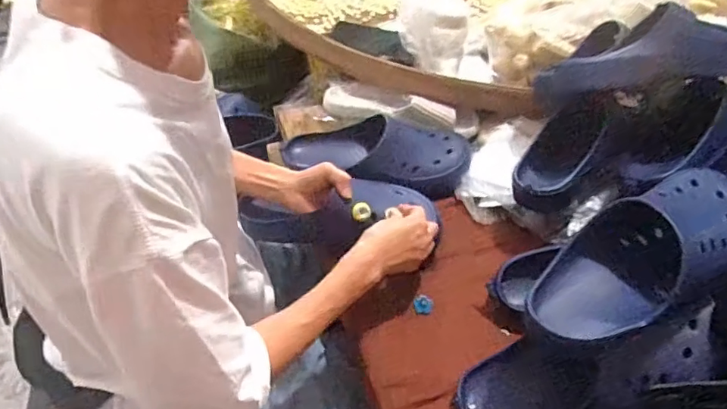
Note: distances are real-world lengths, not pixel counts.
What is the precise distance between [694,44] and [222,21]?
138.3cm

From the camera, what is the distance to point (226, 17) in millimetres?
1678

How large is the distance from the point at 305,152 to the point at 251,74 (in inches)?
31.21

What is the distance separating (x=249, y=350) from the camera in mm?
504

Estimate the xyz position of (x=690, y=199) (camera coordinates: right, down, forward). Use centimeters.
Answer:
(35.2, -0.5, 58.1)

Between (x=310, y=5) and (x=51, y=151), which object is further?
(x=310, y=5)

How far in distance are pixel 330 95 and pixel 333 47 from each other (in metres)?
0.088

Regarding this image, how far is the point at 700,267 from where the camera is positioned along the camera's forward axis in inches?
21.69

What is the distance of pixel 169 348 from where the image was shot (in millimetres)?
436

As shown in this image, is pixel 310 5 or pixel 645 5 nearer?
pixel 645 5

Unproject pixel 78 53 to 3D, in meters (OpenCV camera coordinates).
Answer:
(-0.193, -0.102, 0.366)

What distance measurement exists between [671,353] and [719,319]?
60 millimetres

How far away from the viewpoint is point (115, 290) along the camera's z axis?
39.2cm

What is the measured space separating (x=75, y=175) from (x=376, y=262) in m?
0.348

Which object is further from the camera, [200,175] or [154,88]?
[200,175]

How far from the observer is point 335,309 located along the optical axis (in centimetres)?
59.5

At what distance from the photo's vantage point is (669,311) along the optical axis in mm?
553

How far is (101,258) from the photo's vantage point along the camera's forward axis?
376mm

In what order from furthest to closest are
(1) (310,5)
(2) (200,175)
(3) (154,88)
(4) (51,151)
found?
(1) (310,5)
(2) (200,175)
(3) (154,88)
(4) (51,151)

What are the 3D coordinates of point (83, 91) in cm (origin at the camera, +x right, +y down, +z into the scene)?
(-18.4, -7.5, 35.6)

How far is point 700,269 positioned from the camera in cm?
55.0

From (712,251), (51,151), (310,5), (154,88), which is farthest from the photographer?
(310,5)

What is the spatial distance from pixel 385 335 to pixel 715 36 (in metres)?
0.569
